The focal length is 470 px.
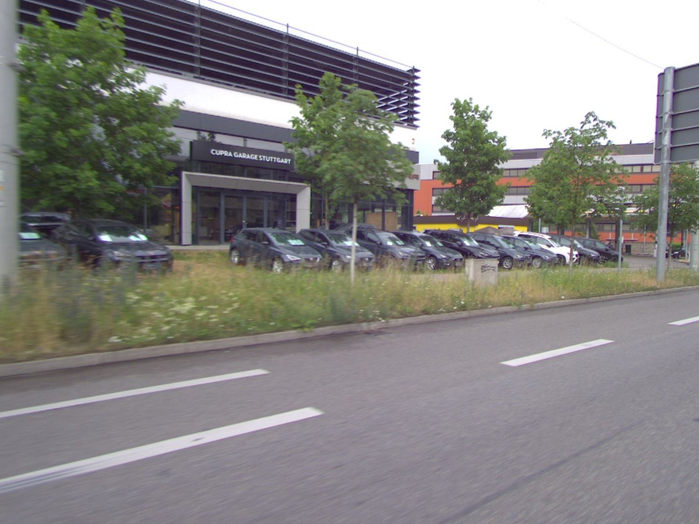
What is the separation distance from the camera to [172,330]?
716 centimetres

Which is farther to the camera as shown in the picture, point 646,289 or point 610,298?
point 646,289

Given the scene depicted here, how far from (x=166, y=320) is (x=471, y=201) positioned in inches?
891

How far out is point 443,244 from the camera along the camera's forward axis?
2177 cm

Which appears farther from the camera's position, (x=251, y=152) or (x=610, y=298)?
(x=251, y=152)

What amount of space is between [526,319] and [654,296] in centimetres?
843

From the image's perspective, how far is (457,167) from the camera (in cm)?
2671

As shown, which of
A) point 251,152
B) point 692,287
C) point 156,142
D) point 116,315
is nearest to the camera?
point 116,315

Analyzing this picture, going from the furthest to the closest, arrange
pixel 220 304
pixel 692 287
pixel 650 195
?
pixel 650 195
pixel 692 287
pixel 220 304

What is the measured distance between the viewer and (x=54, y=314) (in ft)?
22.4

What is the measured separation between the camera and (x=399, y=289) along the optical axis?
10.5m

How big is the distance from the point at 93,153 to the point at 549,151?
1656 centimetres

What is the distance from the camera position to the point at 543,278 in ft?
49.5

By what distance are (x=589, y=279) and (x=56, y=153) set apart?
17.3 meters

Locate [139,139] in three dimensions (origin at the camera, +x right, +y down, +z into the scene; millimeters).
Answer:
(-7242, -4113, 16954)

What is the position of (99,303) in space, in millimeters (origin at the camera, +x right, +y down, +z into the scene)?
(-3421, 544, 6810)

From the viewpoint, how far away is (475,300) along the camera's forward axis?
11498mm

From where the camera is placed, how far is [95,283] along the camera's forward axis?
8.04 meters

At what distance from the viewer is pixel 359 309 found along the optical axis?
9276mm

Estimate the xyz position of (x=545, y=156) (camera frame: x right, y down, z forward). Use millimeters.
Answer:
(6866, -3522, 16042)

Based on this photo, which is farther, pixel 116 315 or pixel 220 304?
pixel 220 304

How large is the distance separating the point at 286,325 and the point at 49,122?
10630 millimetres

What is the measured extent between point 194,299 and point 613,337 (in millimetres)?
7347
